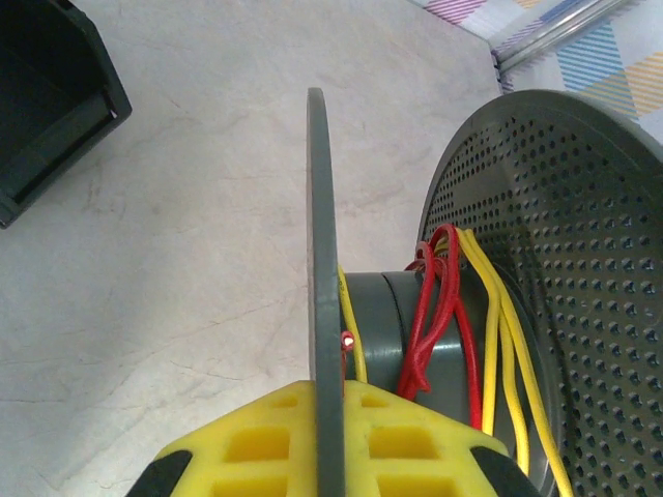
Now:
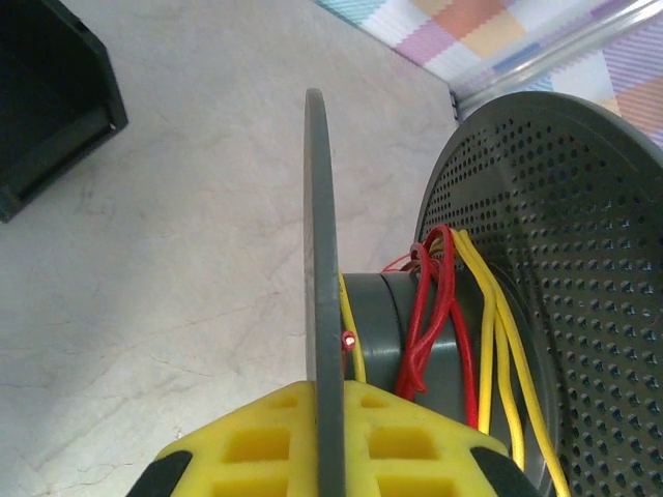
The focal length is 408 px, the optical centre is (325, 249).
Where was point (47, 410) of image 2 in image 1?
[64, 425]
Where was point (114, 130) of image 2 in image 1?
[117, 119]
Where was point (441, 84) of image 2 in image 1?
[481, 43]
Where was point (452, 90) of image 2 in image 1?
[493, 49]
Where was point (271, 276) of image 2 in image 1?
[300, 268]
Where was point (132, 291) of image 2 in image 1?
[148, 293]
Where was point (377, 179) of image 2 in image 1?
[413, 154]
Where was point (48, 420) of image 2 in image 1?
[66, 436]
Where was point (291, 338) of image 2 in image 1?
hidden
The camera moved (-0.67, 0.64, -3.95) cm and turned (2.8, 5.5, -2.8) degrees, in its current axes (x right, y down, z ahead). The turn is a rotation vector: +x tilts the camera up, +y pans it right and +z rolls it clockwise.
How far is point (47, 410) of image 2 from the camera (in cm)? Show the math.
In image 1: (64, 425)
Lens distortion: small
Corrected for the turn = (64, 425) rotated by (-2.8, -5.5, 2.8) degrees = (-12, 448)
Disparity in x = -12 - 47 = -59 px
Pixels from centre = -12 - 325 = -337 px
Depth = (focal length * move right - pixels from centre * move ahead) / disparity = (408 * (-0.67) - (-337) * (-3.95)) / (-59) = (-273.36 - 1331.15) / (-59) = -1604.51 / (-59) = 27.2 cm
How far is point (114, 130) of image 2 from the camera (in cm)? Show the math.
In image 1: (117, 119)
Lens distortion: small
Corrected for the turn = (117, 119) rotated by (-2.8, -5.5, 2.8) degrees = (75, 123)
Disparity in x = 75 - 114 = -39 px
Pixels from centre = 75 - 325 = -250 px
Depth = (focal length * move right - pixels from centre * move ahead) / disparity = (408 * (-0.67) - (-250) * (-3.95)) / (-39) = (-273.36 - 987.5) / (-39) = -1260.86 / (-39) = 32.3 cm
